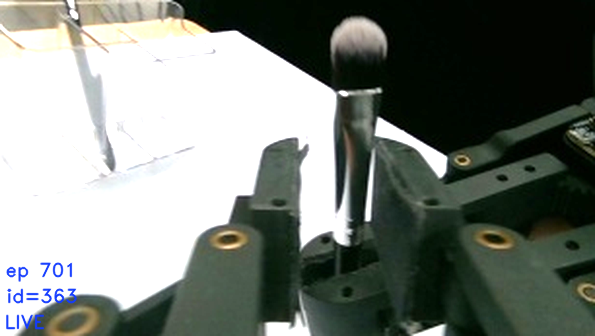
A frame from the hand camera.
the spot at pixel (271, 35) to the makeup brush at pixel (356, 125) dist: 1.229 metres.
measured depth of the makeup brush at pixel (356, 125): 0.084 metres.
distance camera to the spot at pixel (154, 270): 0.243 metres.
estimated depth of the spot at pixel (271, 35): 1.246 metres.
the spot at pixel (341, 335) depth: 0.110 metres.
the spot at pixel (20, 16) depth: 0.236 metres.
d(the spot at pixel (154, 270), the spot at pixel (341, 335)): 0.164 metres.
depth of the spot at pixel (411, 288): 0.080 metres.
